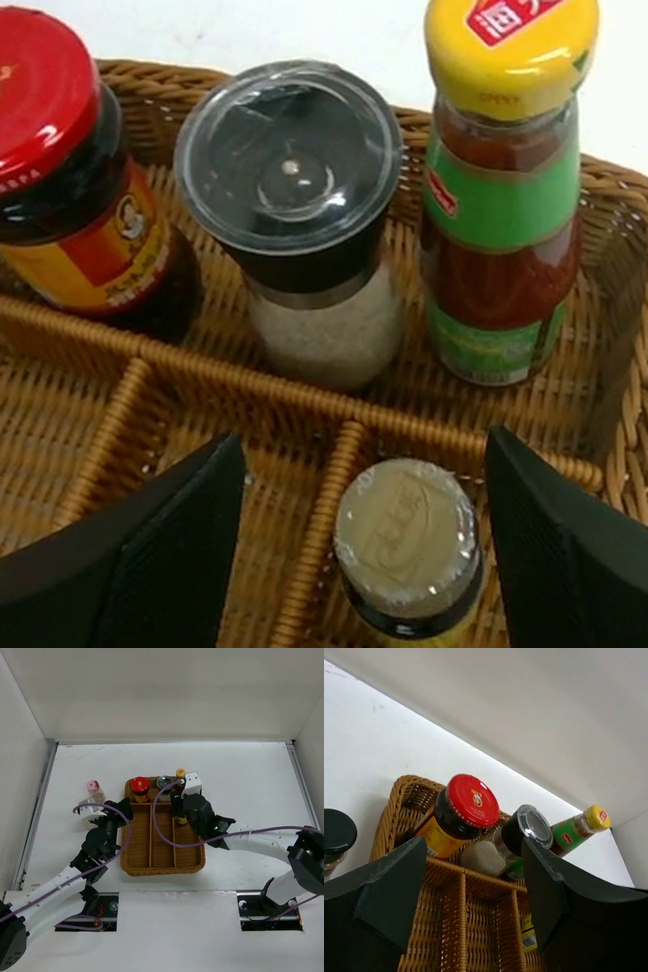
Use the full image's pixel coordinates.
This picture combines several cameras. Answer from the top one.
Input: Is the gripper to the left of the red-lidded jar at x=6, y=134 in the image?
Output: No
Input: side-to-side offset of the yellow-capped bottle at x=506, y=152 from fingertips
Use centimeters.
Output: Right 3.1 centimeters
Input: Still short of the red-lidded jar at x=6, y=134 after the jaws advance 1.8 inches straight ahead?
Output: Yes
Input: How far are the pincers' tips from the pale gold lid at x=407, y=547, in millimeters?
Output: 25 millimeters
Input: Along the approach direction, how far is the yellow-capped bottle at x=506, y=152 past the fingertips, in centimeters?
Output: 4.9 centimeters
